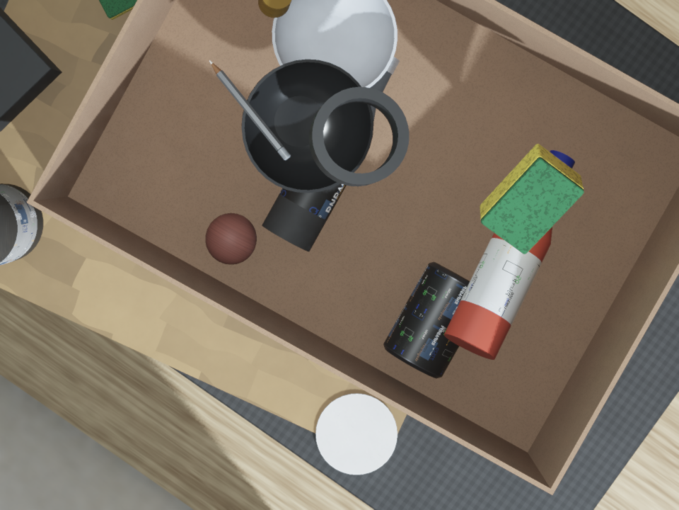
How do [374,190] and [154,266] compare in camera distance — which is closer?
[154,266]

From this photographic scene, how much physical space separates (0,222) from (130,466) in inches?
44.02

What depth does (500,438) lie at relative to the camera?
1944 mm

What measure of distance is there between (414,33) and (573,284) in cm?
33.1

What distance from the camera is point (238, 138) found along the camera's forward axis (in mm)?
1935

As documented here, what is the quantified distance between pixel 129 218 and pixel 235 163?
133 mm

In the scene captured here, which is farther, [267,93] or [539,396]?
[539,396]

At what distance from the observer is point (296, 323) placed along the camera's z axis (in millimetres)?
1946

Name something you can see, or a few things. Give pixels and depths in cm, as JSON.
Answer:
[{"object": "can", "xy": [428, 321], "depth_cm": 187.2}, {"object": "ball", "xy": [230, 239], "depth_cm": 188.5}]

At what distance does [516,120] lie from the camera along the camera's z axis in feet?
6.343

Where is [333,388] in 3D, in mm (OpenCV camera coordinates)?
(-7, 150, 1953)

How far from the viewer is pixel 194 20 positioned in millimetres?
1928

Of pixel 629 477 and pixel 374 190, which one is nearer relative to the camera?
pixel 374 190

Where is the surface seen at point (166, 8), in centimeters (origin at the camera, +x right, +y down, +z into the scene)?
(-18.9, -26.9, 189.7)

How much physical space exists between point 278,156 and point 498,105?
0.866 ft

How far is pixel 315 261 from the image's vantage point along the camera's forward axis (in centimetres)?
194.2

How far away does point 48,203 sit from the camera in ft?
5.804

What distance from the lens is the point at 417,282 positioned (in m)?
1.906
